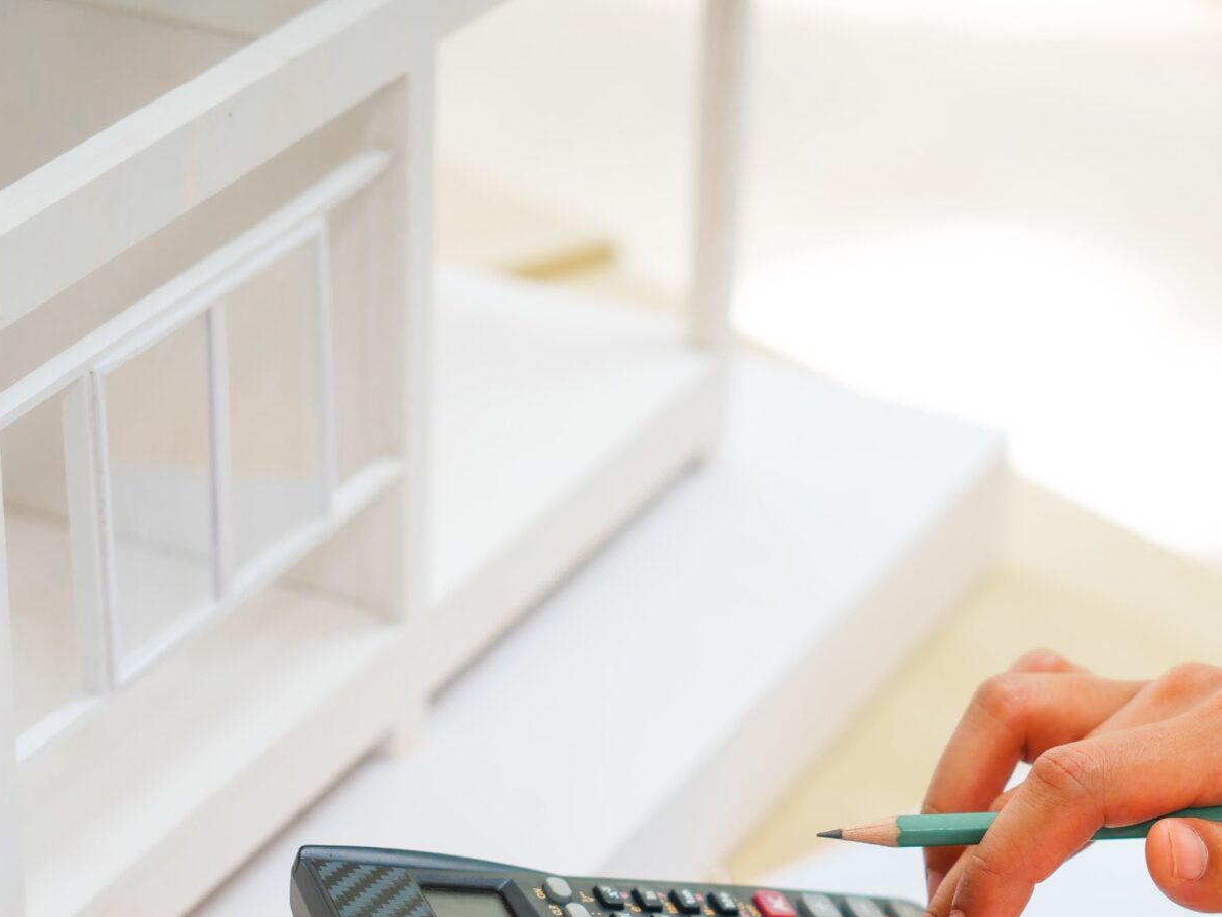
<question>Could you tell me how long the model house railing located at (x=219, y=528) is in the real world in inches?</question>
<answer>5.6</answer>
